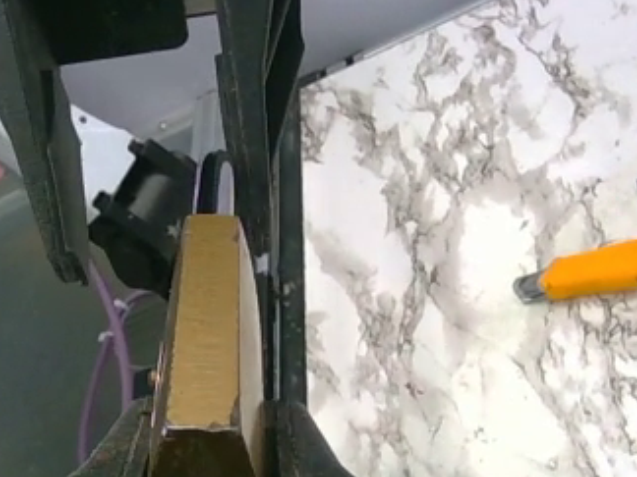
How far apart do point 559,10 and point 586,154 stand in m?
0.167

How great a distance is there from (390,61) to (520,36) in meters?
0.119

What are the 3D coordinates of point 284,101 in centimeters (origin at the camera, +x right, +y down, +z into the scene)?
(-1.0, -3.7, 21.7)

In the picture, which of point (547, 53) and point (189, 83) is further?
point (189, 83)

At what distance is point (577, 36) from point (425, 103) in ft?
0.407

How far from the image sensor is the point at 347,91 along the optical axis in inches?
28.65

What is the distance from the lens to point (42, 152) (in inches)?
6.83

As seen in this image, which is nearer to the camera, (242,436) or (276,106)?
(242,436)

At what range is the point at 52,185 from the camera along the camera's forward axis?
175 mm

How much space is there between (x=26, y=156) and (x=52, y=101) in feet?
0.068

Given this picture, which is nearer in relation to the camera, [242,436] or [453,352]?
[242,436]

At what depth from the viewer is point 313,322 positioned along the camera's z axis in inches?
22.40

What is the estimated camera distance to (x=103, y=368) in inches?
25.33

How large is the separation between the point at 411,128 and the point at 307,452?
56.1 cm

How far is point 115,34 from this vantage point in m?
0.223

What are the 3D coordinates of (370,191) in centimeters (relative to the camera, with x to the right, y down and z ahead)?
(4.0, -3.6, 62.9)

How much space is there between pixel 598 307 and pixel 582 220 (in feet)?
0.227

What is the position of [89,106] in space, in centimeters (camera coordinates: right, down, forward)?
(-25.1, -14.3, 84.2)

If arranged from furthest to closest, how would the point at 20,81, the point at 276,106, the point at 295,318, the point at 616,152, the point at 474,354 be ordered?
the point at 295,318 → the point at 616,152 → the point at 474,354 → the point at 276,106 → the point at 20,81

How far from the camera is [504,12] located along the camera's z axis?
27.09 inches

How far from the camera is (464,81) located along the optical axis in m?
0.658

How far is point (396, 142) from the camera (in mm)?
651

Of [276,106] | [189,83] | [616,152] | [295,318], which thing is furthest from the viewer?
[189,83]
